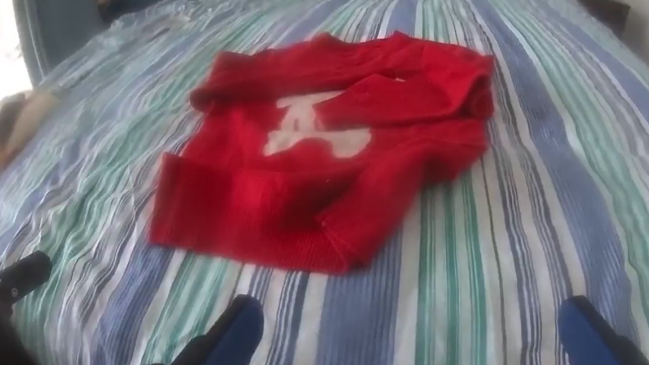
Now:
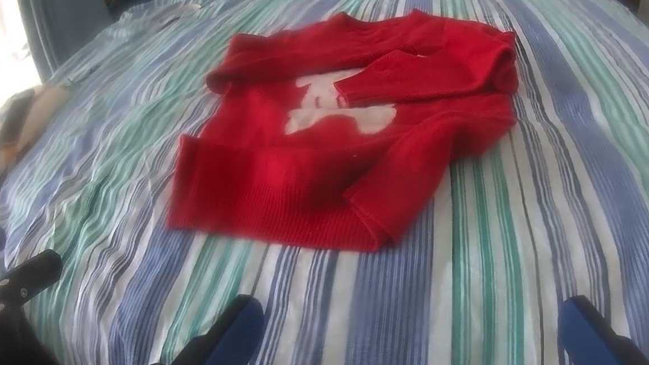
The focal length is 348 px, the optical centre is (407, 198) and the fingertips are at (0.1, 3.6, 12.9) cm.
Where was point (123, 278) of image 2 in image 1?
[106, 289]
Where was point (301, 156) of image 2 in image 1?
[277, 178]
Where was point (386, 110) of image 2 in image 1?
[362, 134]
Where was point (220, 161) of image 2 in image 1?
[199, 180]
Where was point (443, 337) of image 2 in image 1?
[407, 358]
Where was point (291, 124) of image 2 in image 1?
[270, 145]
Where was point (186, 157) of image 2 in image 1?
[168, 175]
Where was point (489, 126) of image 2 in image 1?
[461, 152]
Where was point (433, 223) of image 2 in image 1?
[402, 248]
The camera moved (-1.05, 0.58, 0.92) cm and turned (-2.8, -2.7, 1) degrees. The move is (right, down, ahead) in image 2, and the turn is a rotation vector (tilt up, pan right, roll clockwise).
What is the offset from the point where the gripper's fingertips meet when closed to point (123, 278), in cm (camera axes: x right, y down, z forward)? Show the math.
Same point in image 1: (106, 289)
Lens distortion: too large to triangulate
Depth by eye ≈ 21.5 cm
Right of the camera ≈ -24.1 cm
Down from the camera ≈ 6.8 cm
Offset = (right, down, depth) - fingertips = (-24.1, 6.8, 21.5) - (0.1, 3.6, 12.9) = (-24.2, 3.2, 8.6) cm
Between the fingers? no
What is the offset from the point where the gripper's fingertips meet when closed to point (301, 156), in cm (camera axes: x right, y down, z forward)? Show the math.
Same point in image 1: (277, 178)
Lens distortion: small
Corrected for the turn = (277, 178) rotated by (2.8, 2.7, -1) degrees = (294, 163)
Shift in x = 294 - 301 = -7 px, too small to triangulate
Depth by eye ≈ 26.0 cm
Right of the camera ≈ -8.3 cm
Down from the camera ≈ -3.2 cm
Offset = (right, down, depth) - fingertips = (-8.3, -3.2, 26.0) - (0.1, 3.6, 12.9) = (-8.4, -6.8, 13.1) cm
Between the fingers? no
